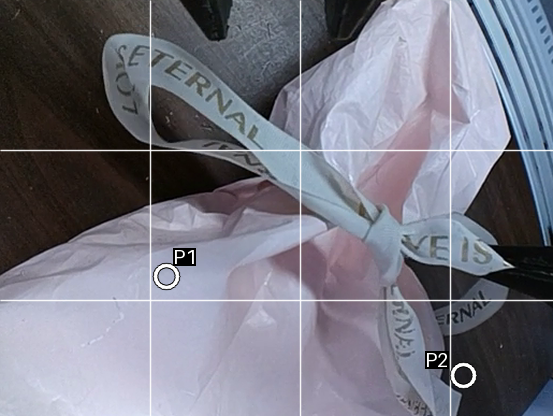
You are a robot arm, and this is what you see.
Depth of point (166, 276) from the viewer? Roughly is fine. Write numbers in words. ten centimetres
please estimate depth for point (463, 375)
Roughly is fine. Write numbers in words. twenty-nine centimetres
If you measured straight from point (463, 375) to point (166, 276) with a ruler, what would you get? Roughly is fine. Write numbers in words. thirty-one centimetres
